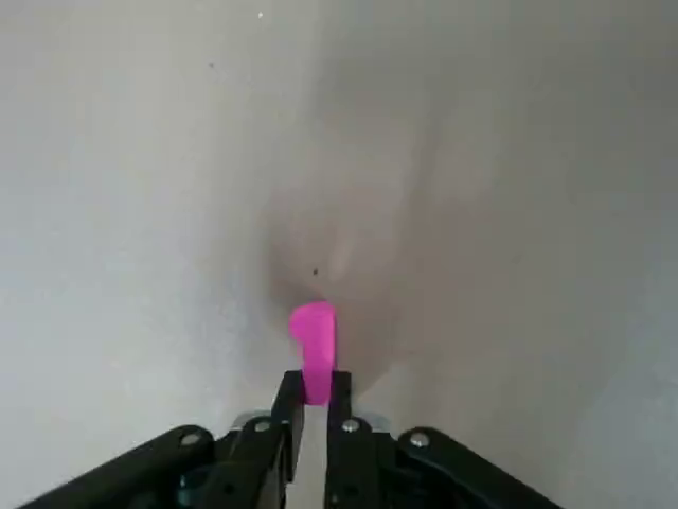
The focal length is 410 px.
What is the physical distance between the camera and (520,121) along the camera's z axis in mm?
140

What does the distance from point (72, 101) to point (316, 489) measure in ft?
0.615

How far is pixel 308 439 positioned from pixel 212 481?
10.1 cm

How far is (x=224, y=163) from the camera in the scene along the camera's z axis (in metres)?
0.154

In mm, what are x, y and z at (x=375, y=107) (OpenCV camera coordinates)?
(12, -54, 144)

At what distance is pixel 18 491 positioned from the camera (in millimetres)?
199

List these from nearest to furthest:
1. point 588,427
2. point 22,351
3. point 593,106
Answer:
point 593,106 < point 588,427 < point 22,351

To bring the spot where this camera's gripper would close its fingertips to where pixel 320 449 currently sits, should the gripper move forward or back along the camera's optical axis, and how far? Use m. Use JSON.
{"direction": "forward", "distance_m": 0.020}

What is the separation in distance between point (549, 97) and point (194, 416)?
0.614 feet

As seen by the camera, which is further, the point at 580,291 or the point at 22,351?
the point at 22,351

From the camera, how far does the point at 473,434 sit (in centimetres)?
16.7

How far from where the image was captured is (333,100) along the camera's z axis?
14.5 centimetres

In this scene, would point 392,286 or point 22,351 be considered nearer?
point 392,286

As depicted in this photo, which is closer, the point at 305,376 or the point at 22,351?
the point at 305,376

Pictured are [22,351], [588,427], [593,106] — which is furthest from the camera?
[22,351]

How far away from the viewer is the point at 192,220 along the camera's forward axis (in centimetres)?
16.0

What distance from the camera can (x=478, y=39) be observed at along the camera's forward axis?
0.448 feet

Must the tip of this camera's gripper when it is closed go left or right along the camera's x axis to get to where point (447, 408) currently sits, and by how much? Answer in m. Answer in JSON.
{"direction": "right", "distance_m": 0.051}

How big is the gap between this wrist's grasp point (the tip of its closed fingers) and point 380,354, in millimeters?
29

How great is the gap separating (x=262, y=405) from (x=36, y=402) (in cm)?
10.7

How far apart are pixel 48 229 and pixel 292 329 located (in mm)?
110

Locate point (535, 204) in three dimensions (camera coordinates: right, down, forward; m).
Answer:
(0.069, -0.020, 0.146)

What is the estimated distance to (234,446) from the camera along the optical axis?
3.96 inches

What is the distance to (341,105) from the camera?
0.145m

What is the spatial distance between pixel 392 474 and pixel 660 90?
146 millimetres

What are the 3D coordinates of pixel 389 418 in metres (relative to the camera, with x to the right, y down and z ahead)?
(0.020, 0.065, 0.169)

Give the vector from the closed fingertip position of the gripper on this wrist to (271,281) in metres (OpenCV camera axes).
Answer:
(-0.019, -0.042, 0.006)
